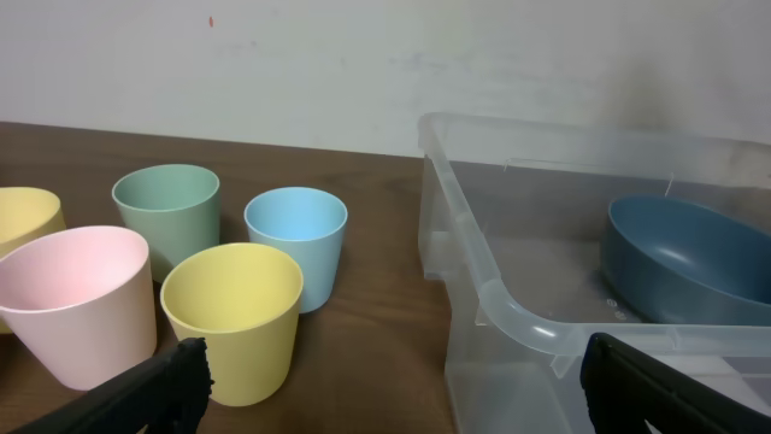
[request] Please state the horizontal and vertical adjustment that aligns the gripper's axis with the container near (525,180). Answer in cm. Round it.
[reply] Aligning the claw with the container near (525,180) in the tool frame takes 14 cm to the right and 7 cm down.
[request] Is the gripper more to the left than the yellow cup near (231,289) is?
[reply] No
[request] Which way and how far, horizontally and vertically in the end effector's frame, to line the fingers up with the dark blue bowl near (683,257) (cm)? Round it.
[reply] The sideways and vertical offset from the gripper's axis to the dark blue bowl near (683,257) is 31 cm to the right and 15 cm down.
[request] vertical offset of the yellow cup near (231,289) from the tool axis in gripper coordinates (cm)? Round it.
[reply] The up/down offset of the yellow cup near (231,289) from the tool axis, in the gripper's frame, is 9 cm down.
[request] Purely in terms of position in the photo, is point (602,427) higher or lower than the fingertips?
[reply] Point (602,427) is lower in the photo.
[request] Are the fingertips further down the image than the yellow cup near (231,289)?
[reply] Yes.
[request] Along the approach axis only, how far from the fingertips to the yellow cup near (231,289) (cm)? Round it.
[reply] About 15 cm, forward only.
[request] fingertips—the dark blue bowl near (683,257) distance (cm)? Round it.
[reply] About 45 cm from the dark blue bowl near (683,257).
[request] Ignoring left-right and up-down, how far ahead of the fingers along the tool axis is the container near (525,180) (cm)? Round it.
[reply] Roughly 31 cm.
